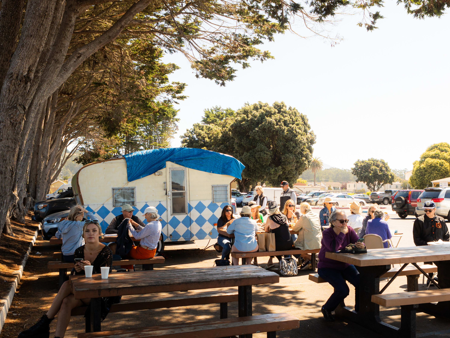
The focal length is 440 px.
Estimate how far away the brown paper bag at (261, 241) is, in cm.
918.0
